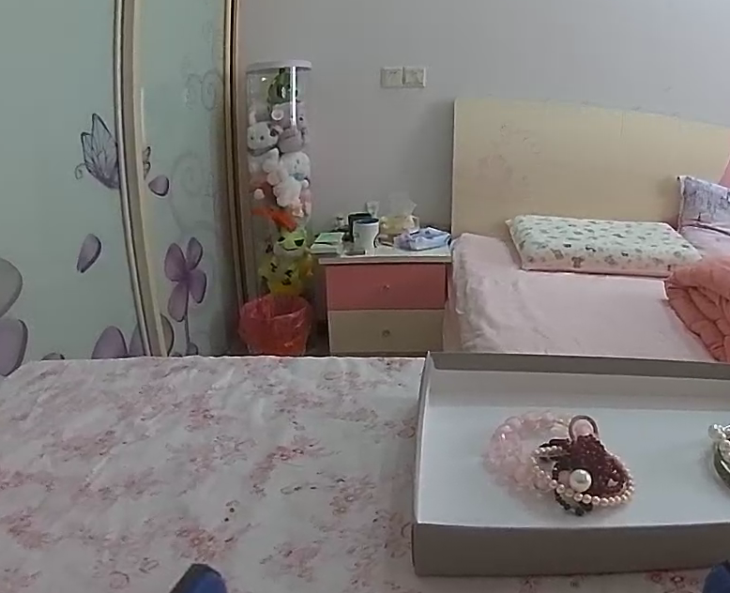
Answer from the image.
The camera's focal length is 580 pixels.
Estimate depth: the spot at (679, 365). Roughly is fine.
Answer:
42 cm
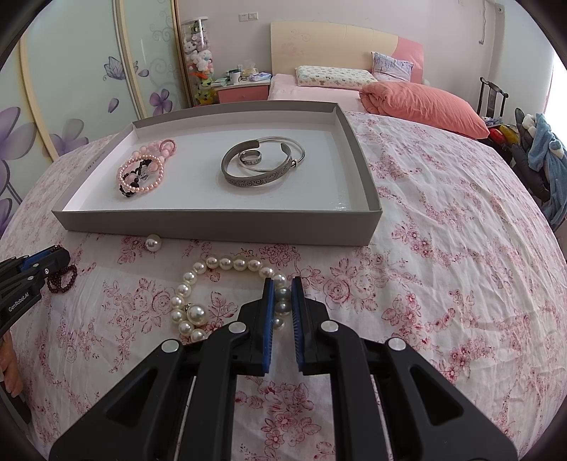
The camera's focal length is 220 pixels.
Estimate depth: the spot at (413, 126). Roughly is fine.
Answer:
29 cm
